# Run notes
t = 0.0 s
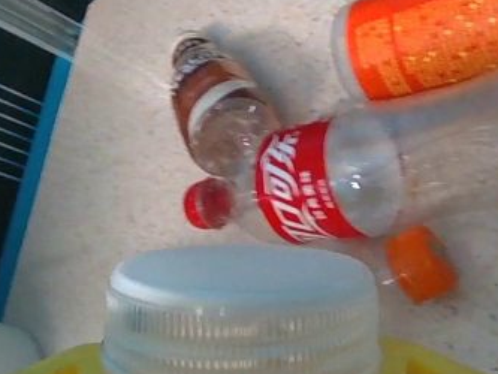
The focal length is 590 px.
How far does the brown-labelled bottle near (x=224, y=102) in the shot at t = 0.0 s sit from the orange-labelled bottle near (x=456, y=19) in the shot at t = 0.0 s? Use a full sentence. The vector from the orange-labelled bottle near (x=456, y=19) in the shot at t = 0.0 s to the brown-labelled bottle near (x=224, y=102) in the shot at t = 0.0 s has a length of 13.9 cm.
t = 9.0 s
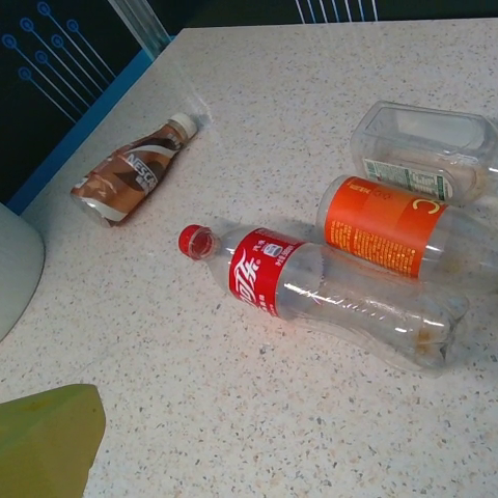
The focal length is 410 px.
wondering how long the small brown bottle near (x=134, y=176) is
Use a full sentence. A ruler laid along the small brown bottle near (x=134, y=176) would read about 16.4 cm.
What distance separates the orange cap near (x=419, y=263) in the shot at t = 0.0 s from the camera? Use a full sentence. Relative to the camera, the orange cap near (x=419, y=263) in the shot at t = 0.0 s sits at a depth of 23.9 cm.
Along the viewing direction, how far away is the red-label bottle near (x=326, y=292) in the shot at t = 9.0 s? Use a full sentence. The red-label bottle near (x=326, y=292) in the shot at t = 9.0 s sits 28.3 cm from the camera.
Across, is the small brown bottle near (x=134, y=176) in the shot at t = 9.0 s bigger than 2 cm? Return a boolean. true
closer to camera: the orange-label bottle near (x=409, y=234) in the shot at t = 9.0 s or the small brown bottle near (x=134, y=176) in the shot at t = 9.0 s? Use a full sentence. Between the orange-label bottle near (x=409, y=234) in the shot at t = 9.0 s and the small brown bottle near (x=134, y=176) in the shot at t = 9.0 s, the one more in the foreground is the orange-label bottle.
